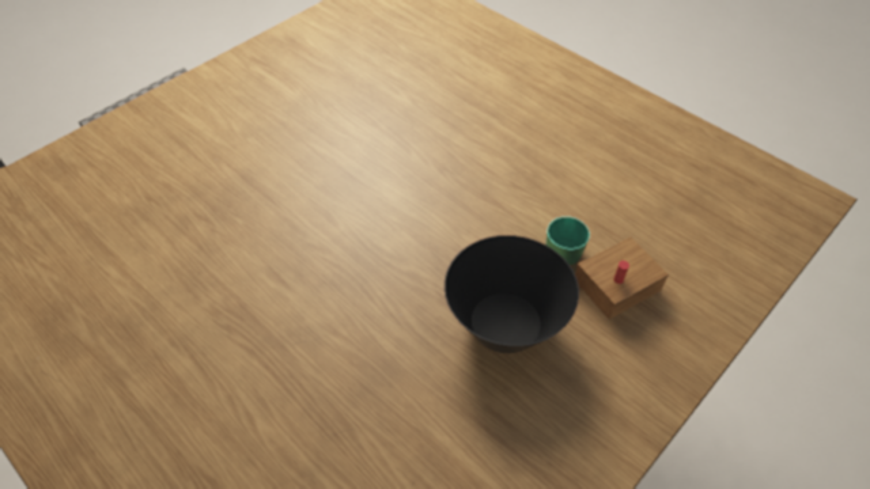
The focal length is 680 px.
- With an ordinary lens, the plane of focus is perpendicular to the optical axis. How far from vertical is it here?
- 51 degrees
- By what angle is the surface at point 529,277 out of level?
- 66 degrees
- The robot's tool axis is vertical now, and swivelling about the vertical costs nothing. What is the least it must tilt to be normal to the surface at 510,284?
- 66 degrees
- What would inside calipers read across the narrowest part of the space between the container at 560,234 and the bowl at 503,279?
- 4.8 cm
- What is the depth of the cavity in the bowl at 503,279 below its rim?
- 7.6 cm
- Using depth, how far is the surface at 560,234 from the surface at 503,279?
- 12.0 cm
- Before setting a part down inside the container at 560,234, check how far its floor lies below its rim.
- 3.8 cm
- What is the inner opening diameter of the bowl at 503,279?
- 15.2 cm
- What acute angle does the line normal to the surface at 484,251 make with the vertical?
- 67 degrees
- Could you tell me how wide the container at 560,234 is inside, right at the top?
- 5.3 cm
